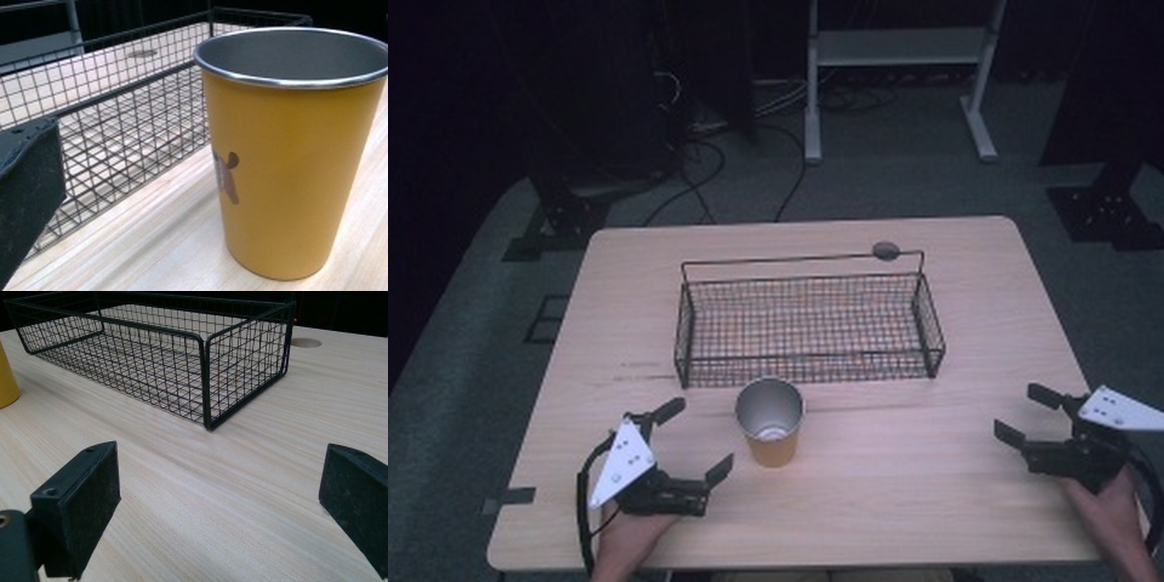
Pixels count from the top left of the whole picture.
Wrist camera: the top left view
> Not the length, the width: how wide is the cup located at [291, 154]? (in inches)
2.6
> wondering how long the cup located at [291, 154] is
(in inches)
4.9
